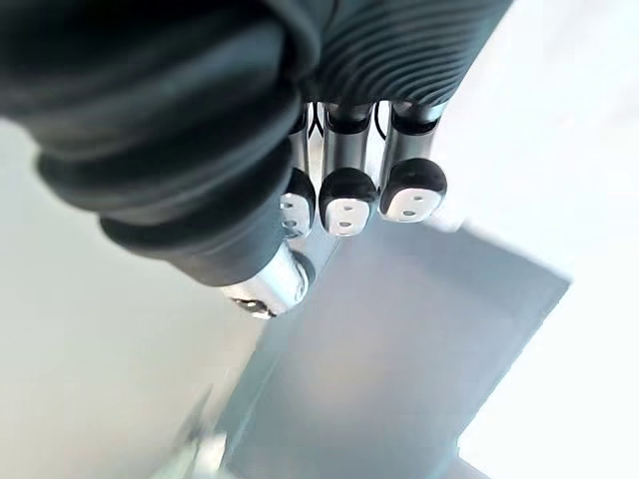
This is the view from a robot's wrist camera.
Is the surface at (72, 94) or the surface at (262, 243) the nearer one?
Of the surface at (72, 94) and the surface at (262, 243), the shallower in depth is the surface at (72, 94).
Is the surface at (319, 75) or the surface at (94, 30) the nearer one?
Of the surface at (319, 75) and the surface at (94, 30), the shallower in depth is the surface at (94, 30).
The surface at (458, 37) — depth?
From where the picture was taken, the surface at (458, 37) is about 2.7 inches away.
